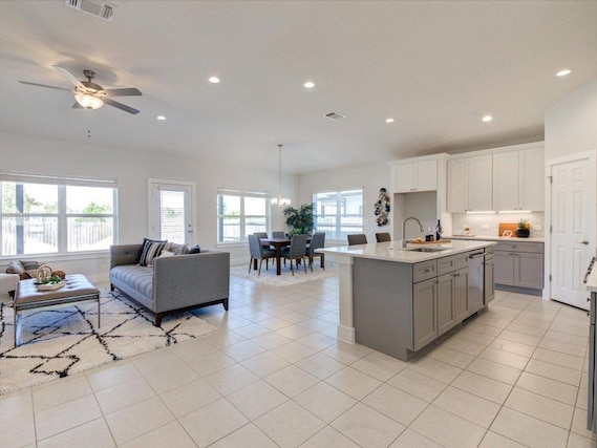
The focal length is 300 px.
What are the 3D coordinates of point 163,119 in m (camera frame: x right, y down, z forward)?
(-2.17, -1.67, 4.72)

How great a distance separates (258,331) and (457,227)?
4953 millimetres

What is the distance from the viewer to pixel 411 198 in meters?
7.08

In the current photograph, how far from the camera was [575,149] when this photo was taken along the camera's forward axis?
13.4 ft

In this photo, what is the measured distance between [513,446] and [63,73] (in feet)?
13.9

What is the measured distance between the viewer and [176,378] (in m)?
2.33

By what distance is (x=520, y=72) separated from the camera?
133 inches

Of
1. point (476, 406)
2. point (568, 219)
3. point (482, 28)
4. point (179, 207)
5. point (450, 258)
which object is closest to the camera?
point (476, 406)

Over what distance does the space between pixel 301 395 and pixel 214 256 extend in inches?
84.9

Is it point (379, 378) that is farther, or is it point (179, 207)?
point (179, 207)

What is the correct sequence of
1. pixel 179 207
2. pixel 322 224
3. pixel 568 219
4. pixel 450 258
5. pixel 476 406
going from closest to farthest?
pixel 476 406
pixel 450 258
pixel 568 219
pixel 179 207
pixel 322 224

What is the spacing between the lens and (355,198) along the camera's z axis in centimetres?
824

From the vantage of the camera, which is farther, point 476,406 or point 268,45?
point 268,45

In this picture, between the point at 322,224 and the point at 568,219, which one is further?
the point at 322,224

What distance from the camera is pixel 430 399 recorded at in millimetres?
2121

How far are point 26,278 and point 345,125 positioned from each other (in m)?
5.53

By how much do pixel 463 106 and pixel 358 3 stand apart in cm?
279

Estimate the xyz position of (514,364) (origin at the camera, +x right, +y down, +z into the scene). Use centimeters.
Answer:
(181, 119, 264)

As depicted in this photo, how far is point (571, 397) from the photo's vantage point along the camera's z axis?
2177 millimetres

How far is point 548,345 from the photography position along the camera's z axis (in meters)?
3.02

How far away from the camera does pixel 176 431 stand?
175 cm

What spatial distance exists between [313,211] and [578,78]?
6.23 meters

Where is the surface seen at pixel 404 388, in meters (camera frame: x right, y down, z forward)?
(0.77, 1.20, 2.24)
